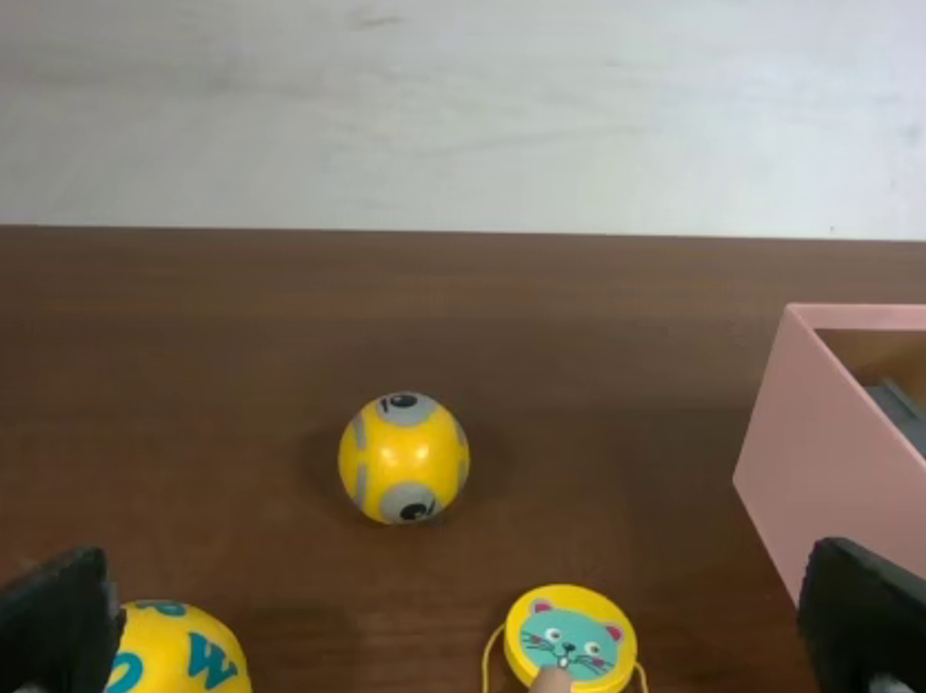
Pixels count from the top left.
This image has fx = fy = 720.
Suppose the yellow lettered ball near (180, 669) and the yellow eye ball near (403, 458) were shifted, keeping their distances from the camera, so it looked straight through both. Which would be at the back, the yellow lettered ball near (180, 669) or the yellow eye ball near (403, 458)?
The yellow eye ball.
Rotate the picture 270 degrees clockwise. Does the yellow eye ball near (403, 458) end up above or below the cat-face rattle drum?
Below.
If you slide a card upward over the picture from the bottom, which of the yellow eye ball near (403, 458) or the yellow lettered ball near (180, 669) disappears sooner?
The yellow lettered ball.
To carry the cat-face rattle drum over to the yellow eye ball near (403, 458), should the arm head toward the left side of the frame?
Yes.
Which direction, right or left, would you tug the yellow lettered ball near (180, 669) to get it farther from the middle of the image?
Left.
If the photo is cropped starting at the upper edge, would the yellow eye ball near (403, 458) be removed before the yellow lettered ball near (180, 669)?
Yes.
